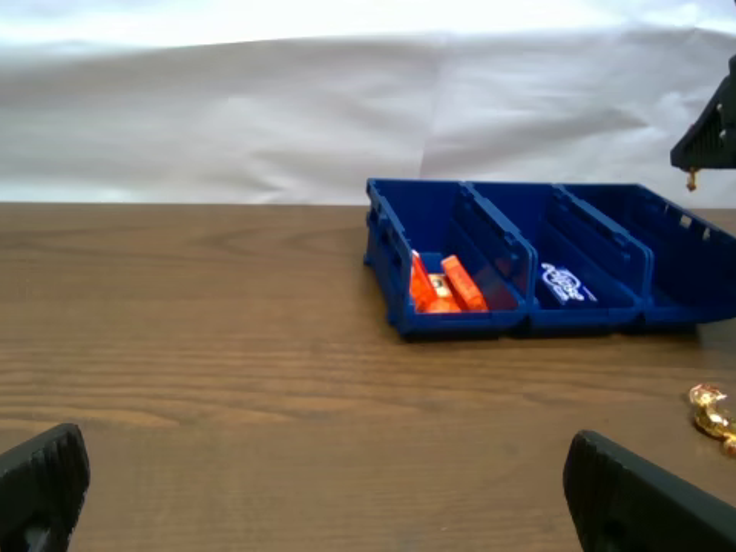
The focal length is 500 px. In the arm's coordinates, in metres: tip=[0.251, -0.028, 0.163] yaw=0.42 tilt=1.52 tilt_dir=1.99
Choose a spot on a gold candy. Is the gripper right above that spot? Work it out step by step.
Gold candy: pixel (719, 416)
Going straight down, the gripper lands: below the image
Gap right in the image ~ 0.274 m
Gap up in the image ~ 0.195 m
Image right, in the arm's axes = (cos(yaw), sin(yaw)) = (cos(0.42), sin(0.42)) = (0.913, 0.408)
Image up, in the arm's axes = (-sin(yaw), cos(yaw)) = (-0.408, 0.913)
Move = gap right * image right + gap up * image up = 0.274 * (0.913, 0.408) + 0.195 * (-0.408, 0.913) = (0.171, 0.290) m
Target = tip + move = (0.251, -0.028) + (0.171, 0.290) = (0.422, 0.262) m
Length of the move = sqrt(0.171**2 + 0.290**2) = 0.337 m
Lined up (within 0.02 m)? 0.337 >= 0.02, so no
